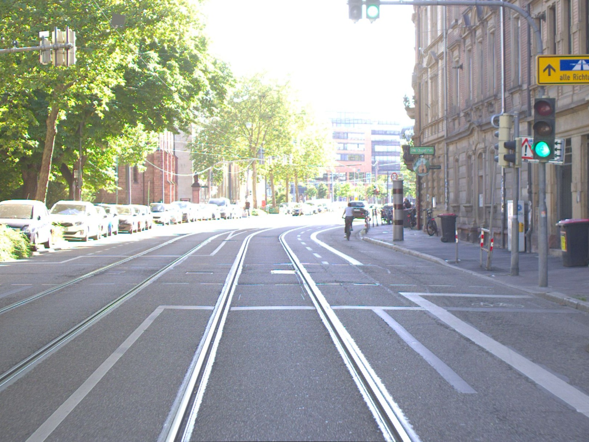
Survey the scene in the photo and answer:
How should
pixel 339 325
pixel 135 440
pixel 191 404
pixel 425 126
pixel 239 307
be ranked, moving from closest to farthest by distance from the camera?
1. pixel 135 440
2. pixel 191 404
3. pixel 339 325
4. pixel 239 307
5. pixel 425 126

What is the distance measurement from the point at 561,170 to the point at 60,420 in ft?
85.3

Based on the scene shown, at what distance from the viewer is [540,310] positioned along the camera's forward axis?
60.0 feet

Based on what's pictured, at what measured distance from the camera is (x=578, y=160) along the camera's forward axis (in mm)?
28426

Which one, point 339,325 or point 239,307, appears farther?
point 239,307

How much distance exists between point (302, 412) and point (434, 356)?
339cm

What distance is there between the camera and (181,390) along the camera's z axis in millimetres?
10269

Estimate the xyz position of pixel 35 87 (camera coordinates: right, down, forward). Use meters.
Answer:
(-9.76, -4.99, 47.52)

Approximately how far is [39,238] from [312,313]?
21.4 m

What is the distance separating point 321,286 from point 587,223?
8.32m

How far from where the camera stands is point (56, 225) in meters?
41.5

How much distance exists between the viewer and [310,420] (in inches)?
353

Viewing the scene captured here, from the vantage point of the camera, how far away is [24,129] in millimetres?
57124

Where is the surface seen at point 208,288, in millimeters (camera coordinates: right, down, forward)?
(-1493, 1166, 21877)

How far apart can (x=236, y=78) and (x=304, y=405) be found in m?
68.9

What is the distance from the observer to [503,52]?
4155 cm

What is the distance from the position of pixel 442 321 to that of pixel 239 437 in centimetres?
818

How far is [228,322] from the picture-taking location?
637 inches

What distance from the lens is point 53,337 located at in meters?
14.0

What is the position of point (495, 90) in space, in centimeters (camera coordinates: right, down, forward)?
(676, -436, 4248)

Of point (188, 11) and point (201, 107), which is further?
point (201, 107)

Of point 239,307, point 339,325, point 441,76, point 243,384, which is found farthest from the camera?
point 441,76

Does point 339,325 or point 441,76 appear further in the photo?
point 441,76
